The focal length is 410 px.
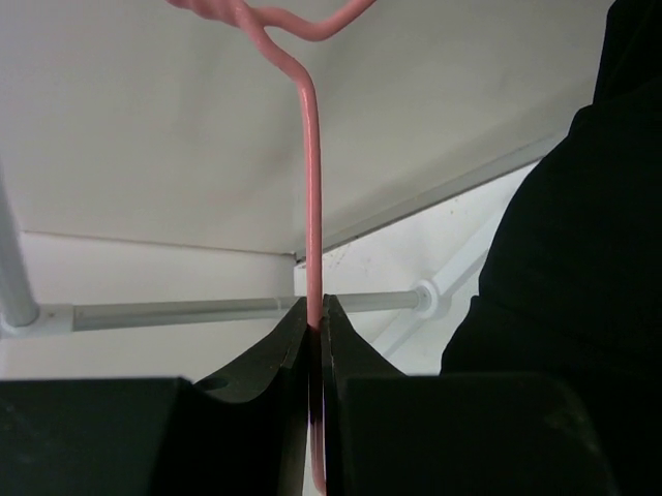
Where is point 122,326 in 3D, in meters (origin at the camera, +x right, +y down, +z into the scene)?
(-0.181, 0.065, 0.350)

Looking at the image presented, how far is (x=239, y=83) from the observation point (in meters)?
0.36

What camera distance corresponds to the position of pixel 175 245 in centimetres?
91.1

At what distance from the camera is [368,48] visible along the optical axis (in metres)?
0.31

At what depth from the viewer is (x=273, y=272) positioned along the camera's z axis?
1.03 m

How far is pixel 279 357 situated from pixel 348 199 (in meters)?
0.58

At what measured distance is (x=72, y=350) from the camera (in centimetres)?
76.8

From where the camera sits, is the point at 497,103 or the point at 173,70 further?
the point at 497,103

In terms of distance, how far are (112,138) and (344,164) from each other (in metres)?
0.27

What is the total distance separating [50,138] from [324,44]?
13.13 inches

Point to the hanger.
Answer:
(308, 155)

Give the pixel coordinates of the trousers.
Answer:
[559, 289]

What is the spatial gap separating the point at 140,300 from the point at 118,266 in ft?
0.27

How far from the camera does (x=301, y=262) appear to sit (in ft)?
3.16

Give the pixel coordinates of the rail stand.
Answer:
[186,312]

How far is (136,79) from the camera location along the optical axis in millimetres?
349

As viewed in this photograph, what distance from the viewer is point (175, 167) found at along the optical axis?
20.54 inches

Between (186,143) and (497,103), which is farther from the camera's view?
(186,143)

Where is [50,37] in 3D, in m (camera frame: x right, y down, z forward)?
(-0.213, -0.161, 0.304)

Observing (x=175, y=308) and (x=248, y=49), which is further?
(x=175, y=308)
